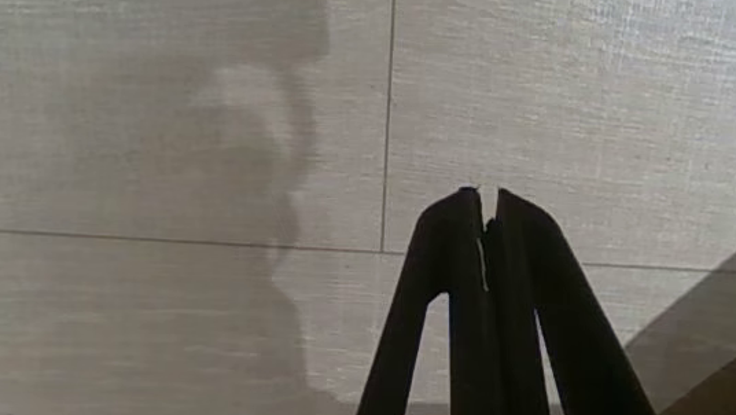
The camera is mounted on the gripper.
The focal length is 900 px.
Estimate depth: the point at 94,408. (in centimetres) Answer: Maybe 50.3 centimetres.
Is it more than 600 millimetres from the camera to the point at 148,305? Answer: no
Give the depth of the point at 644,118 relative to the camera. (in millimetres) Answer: Close to 428 millimetres.
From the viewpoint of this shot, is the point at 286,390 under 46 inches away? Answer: yes
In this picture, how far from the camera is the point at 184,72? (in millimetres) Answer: Around 433 millimetres.
